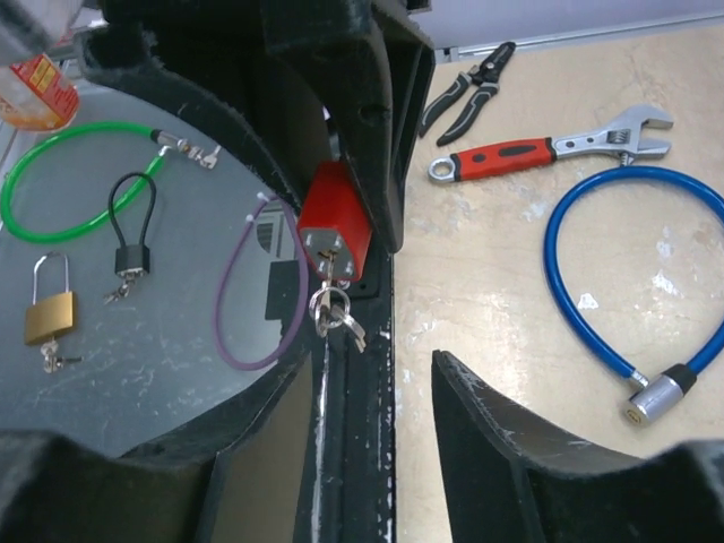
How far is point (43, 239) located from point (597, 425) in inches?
25.03

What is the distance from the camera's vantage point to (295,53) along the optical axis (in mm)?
108

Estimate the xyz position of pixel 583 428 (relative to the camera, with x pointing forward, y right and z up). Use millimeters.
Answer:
(395, 182, -129)

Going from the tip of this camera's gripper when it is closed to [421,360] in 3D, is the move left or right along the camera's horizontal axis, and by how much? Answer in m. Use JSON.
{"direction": "right", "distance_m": 0.052}

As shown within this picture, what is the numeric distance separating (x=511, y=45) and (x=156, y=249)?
0.49m

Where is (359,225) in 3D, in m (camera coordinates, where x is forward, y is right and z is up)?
(0.174, -0.001, 0.016)

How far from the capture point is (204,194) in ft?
1.93

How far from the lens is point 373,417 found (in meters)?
0.43

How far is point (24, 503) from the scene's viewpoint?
0.03 metres

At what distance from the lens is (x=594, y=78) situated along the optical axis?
557 mm

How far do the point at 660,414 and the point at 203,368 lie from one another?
404 mm

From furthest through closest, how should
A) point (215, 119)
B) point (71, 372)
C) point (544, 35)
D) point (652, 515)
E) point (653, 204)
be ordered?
1. point (544, 35)
2. point (71, 372)
3. point (653, 204)
4. point (215, 119)
5. point (652, 515)

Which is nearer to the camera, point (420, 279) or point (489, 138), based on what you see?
point (420, 279)

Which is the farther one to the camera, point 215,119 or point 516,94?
point 516,94

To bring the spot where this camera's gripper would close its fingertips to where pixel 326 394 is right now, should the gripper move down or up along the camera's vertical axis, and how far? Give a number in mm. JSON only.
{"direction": "down", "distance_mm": 84}

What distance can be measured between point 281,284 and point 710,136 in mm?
469

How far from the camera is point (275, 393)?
10.2 centimetres

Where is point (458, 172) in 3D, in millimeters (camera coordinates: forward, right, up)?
(520, 103, 105)

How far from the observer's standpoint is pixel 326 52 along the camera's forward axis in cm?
11.0

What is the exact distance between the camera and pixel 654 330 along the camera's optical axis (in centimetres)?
41.7

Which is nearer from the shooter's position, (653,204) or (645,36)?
(653,204)

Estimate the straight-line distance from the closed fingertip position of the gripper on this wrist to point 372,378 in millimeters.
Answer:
310

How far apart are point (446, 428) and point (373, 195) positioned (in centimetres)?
8.8

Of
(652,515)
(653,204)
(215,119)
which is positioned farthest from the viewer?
(653,204)

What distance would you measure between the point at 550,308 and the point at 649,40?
36.9 cm

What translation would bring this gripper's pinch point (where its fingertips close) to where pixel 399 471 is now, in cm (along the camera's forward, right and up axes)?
(26.3, 3.0, -14.1)

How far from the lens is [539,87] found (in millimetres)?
568
